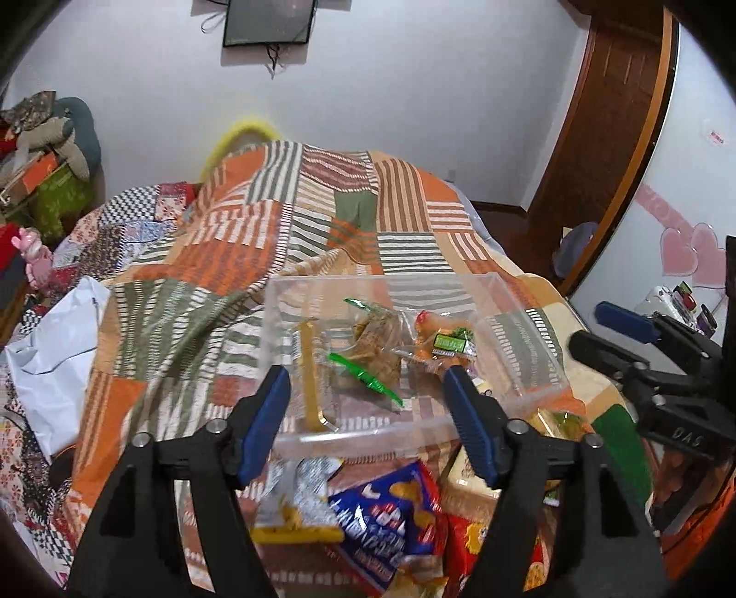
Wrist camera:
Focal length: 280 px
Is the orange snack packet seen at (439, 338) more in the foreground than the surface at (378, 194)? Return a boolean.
True
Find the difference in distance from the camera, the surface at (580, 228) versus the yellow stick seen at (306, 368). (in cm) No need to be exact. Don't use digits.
One hundred fourteen centimetres.
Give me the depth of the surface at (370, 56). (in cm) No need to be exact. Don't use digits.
One hundred two centimetres.
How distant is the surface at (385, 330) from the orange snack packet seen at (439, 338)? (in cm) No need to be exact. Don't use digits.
Five centimetres.
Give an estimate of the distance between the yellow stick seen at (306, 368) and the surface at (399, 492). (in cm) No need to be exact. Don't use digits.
Twelve centimetres.
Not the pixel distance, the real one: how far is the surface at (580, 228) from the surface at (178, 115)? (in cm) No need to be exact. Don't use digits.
Two hundred thirty-two centimetres.
